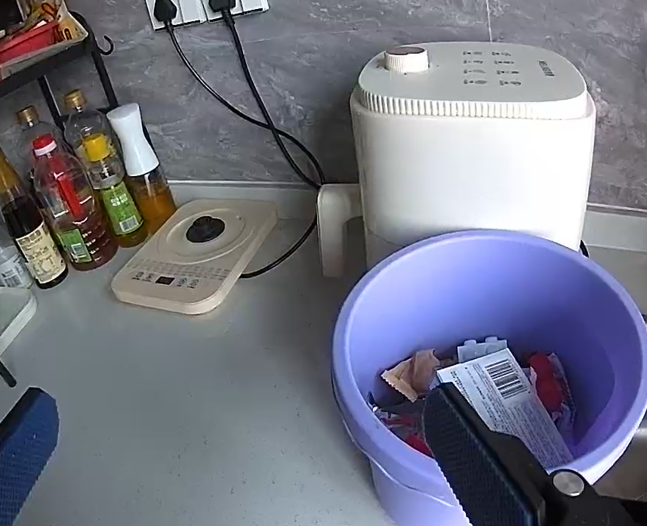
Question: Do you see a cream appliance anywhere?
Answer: Yes.

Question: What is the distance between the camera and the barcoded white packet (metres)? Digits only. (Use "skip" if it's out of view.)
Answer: 0.28

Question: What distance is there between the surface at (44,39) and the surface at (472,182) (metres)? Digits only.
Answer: 0.58

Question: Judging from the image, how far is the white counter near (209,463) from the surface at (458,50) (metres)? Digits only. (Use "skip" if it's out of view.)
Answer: 0.45

